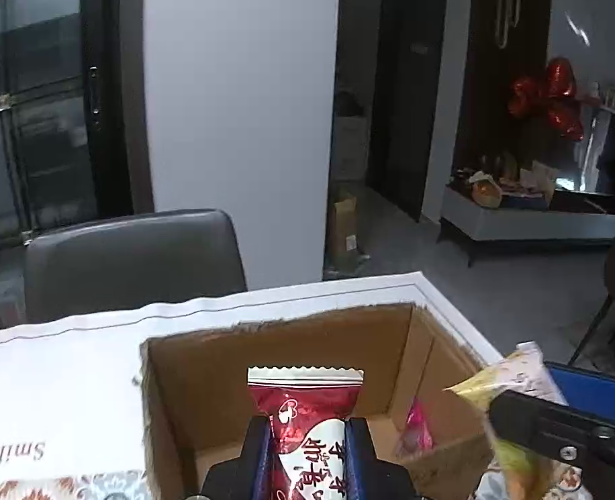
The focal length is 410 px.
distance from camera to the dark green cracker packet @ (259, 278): not visible
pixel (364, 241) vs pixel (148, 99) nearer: pixel (148, 99)
